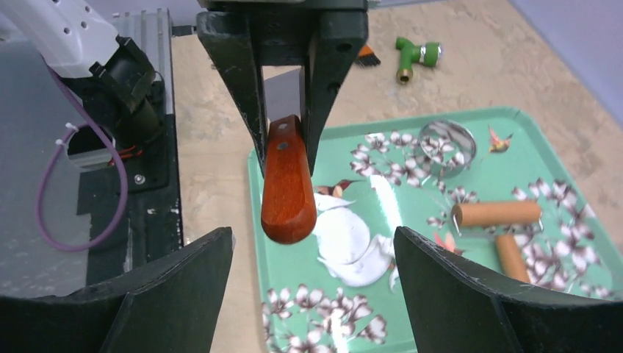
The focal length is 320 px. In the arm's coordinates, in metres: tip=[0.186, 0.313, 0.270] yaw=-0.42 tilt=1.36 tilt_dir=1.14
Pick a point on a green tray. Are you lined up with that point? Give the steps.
Green tray: at (319, 296)
Spot straight below the gripper: (313, 237)
Offset right in the image: about 0.015 m
Offset up in the image: about 0.025 m (as if seen from straight overhead; perspective puts the point's pixel below the landing spot)
Image right, in the arm's axes = (cos(yaw), sin(yaw)) = (cos(-0.42), sin(-0.42)) = (0.913, -0.408)
Image up, in the arm's axes = (-sin(yaw), cos(yaw)) = (0.408, 0.913)
Move = offset right * image right + offset up * image up = 0.015 * (0.913, -0.408) + 0.025 * (0.408, 0.913) = (0.024, 0.017) m
Goal = tip + move = (0.186, 0.313) + (0.024, 0.017) = (0.210, 0.330) m
Length of the move = sqrt(0.024^2 + 0.017^2) = 0.029 m
Lined up (within 0.02 m)? 0.029 >= 0.02, so no
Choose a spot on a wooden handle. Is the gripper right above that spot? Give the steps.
Wooden handle: at (289, 204)
Spot straight below the gripper: (313, 237)
Offset right in the image: about -0.011 m
Offset up in the image: about 0.013 m
Image right, in the arm's axes = (cos(yaw), sin(yaw)) = (cos(-0.42), sin(-0.42)) = (0.913, -0.408)
Image up, in the arm's axes = (-sin(yaw), cos(yaw)) = (0.408, 0.913)
Move = offset right * image right + offset up * image up = -0.011 * (0.913, -0.408) + 0.013 * (0.408, 0.913) = (-0.005, 0.016) m
Goal = tip + move = (0.186, 0.313) + (-0.005, 0.016) = (0.181, 0.329) m
Length of the move = sqrt((-0.005)^2 + 0.016^2) = 0.017 m
Lined up (within 0.02 m)? 0.017 < 0.02, so yes
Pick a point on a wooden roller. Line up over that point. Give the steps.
Wooden roller: at (485, 215)
Spot straight below the gripper: (313, 237)
Offset right in the image: about 0.228 m
Offset up in the image: about 0.118 m
Image right, in the arm's axes = (cos(yaw), sin(yaw)) = (cos(-0.42), sin(-0.42)) = (0.913, -0.408)
Image up, in the arm's axes = (-sin(yaw), cos(yaw)) = (0.408, 0.913)
Move = offset right * image right + offset up * image up = 0.228 * (0.913, -0.408) + 0.118 * (0.408, 0.913) = (0.256, 0.015) m
Goal = tip + move = (0.186, 0.313) + (0.256, 0.015) = (0.442, 0.328) m
Length of the move = sqrt(0.256^2 + 0.015^2) = 0.256 m
Lined up before moving (within 0.02 m)? 0.256 >= 0.02, so no
